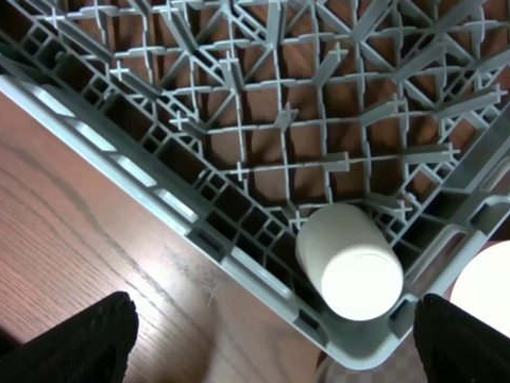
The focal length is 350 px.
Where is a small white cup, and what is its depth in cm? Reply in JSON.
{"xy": [347, 260], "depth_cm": 23.1}
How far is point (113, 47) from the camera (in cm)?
31.0
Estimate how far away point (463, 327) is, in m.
0.074
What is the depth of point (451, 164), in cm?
32.3
